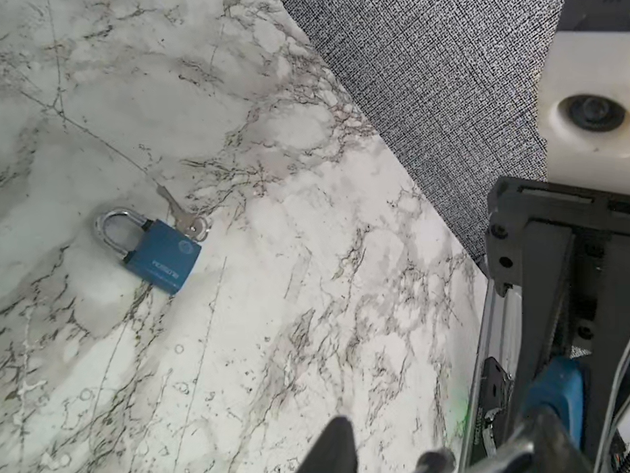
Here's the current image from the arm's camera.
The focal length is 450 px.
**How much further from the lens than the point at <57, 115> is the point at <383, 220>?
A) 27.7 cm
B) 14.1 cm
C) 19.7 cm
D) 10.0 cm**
C)

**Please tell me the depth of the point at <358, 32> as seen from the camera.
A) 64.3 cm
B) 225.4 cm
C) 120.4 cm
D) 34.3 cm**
A)

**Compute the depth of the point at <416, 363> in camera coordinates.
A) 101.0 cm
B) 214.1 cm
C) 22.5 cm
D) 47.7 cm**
D)

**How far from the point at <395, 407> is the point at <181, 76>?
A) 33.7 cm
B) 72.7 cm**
A)

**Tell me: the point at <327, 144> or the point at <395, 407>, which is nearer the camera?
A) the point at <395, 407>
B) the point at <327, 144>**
A)

